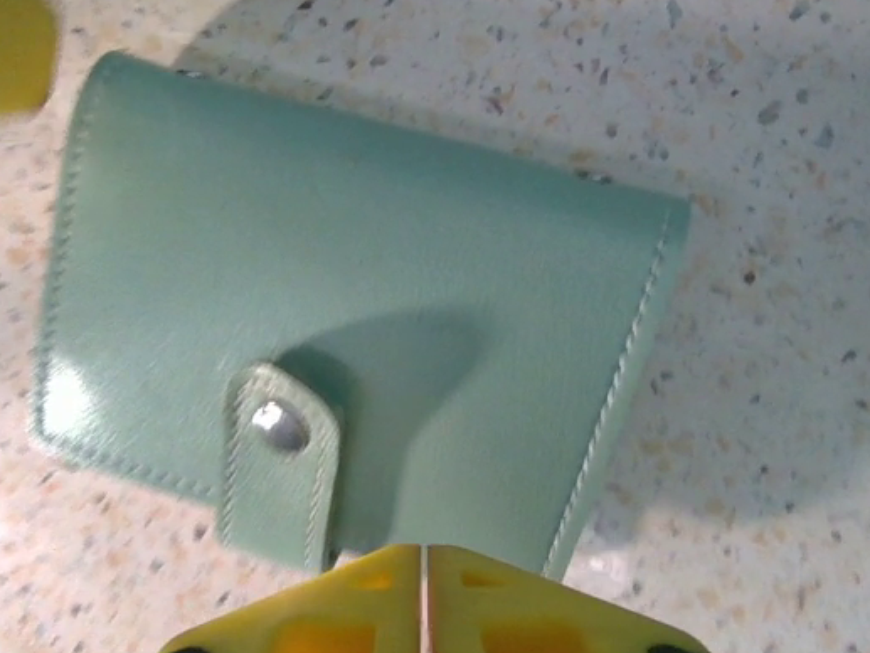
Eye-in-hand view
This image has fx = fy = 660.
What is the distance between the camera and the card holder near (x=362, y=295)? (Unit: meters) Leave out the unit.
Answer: 0.107
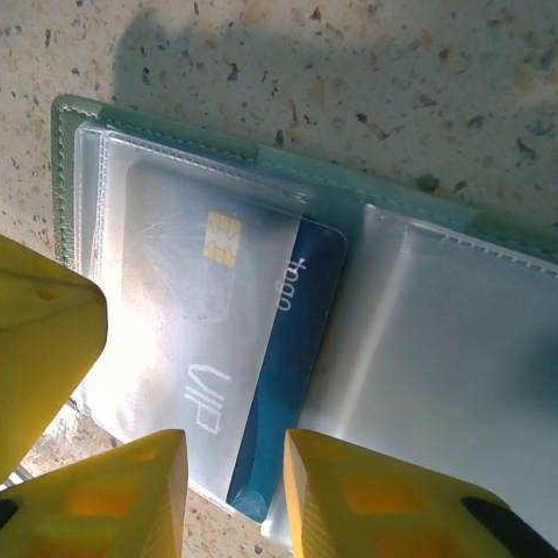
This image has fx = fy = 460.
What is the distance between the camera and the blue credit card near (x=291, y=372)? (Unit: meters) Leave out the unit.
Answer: 0.103
